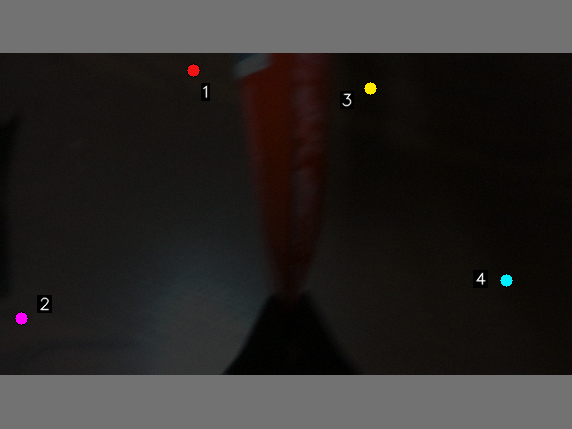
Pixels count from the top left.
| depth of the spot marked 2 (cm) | 20.7 |
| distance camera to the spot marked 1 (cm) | 19.7 |
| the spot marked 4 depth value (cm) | 18.9 |
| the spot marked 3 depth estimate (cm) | 19.1 |
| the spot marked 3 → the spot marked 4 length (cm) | 15.5 |
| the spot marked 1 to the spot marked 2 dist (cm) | 21.5 |
